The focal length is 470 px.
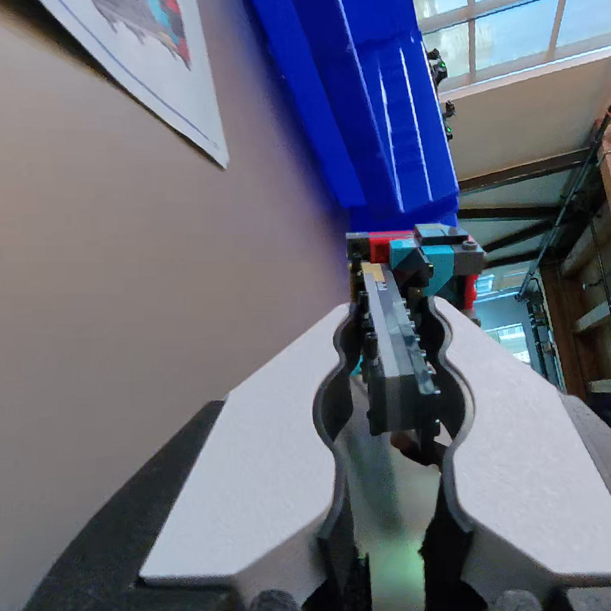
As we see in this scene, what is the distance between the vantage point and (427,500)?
1.729ft

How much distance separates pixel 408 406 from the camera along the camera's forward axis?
0.338 feet

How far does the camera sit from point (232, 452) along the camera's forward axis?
84mm

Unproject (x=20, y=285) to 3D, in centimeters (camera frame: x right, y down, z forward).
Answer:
(-5.4, -0.3, 10.8)

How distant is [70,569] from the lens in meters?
0.07

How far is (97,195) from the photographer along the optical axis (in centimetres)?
13.7

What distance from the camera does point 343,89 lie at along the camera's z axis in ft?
1.06

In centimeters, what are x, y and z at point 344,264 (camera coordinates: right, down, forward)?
(3.7, -3.0, 39.5)

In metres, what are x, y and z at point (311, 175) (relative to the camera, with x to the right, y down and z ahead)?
(0.010, -0.091, 0.359)

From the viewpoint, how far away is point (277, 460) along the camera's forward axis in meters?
0.08

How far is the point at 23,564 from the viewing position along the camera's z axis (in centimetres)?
9.0

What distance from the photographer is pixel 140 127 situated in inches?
6.47
